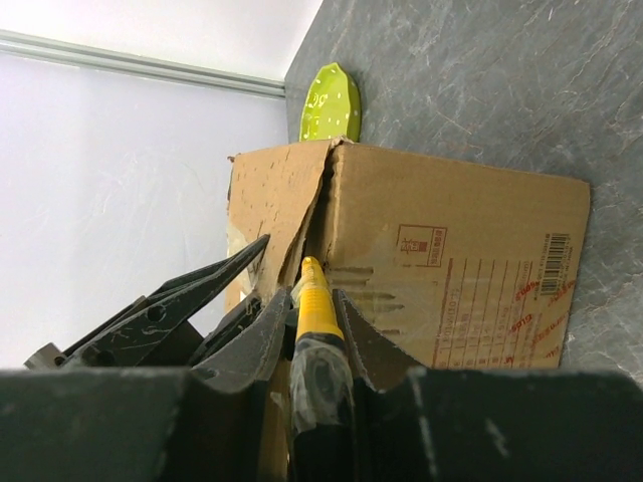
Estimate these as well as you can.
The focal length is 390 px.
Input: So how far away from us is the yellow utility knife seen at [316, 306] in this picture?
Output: 11.2 cm.
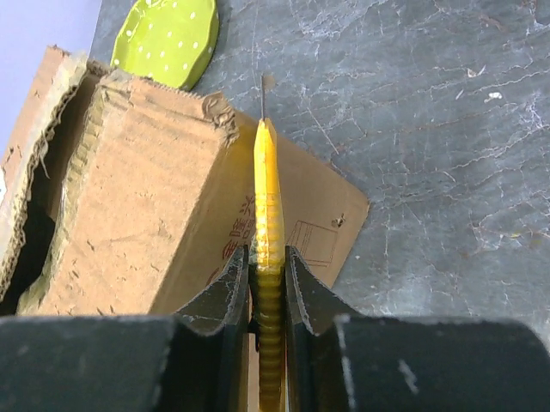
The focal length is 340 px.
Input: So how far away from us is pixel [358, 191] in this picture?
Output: 26.1 cm.
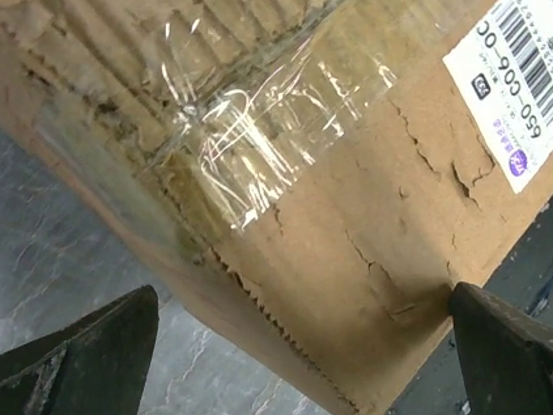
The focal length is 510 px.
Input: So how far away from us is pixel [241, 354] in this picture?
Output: 31.7 cm.
